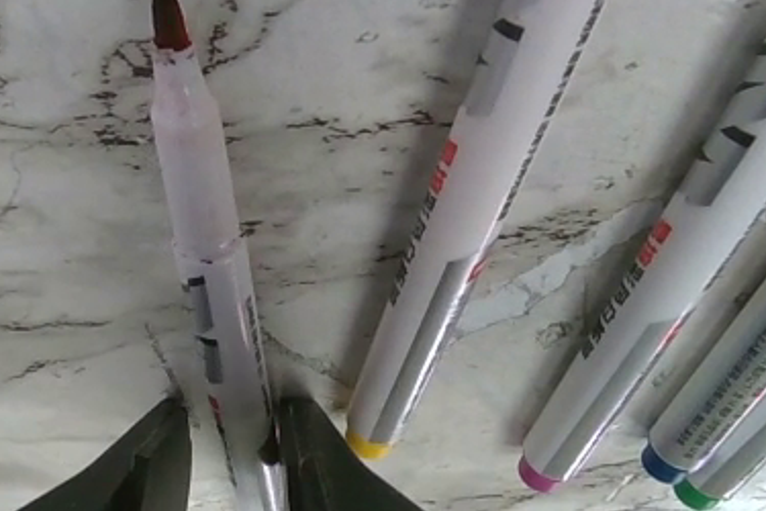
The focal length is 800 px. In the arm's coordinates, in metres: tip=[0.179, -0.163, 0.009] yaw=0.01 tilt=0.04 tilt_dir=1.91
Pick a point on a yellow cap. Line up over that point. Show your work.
Yellow cap: pixel (380, 446)
Where the gripper would land: (234, 412)
Gap right in the image: about 0.026 m
Gap up in the image: about 0.004 m
Image right, in the arm's axes = (cos(yaw), sin(yaw)) = (cos(0.01), sin(0.01)) = (1.000, 0.010)
Image up, in the arm's axes = (-sin(yaw), cos(yaw)) = (-0.010, 1.000)
Move = gap right * image right + gap up * image up = 0.026 * (1.000, 0.010) + 0.004 * (-0.010, 1.000) = (0.026, 0.004) m
Target = tip + move = (0.179, -0.163) + (0.026, 0.004) = (0.205, -0.159) m
Length of the move = sqrt(0.026^2 + 0.004^2) = 0.026 m
Lined up already (within 0.02 m)? 0.026 >= 0.02, so no
